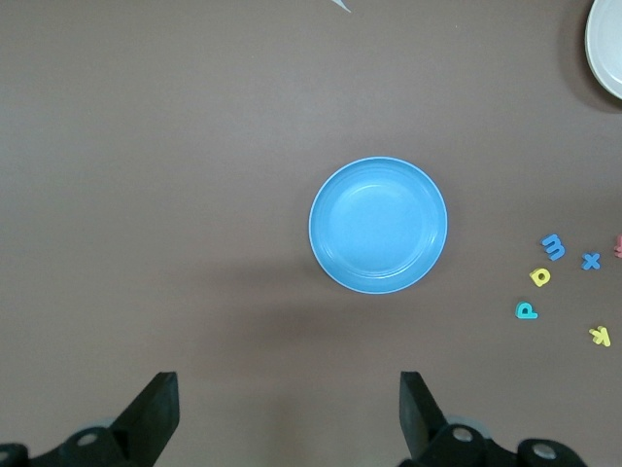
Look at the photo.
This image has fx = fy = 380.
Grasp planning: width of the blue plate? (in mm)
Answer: 195 mm
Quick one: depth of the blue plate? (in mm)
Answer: 551 mm
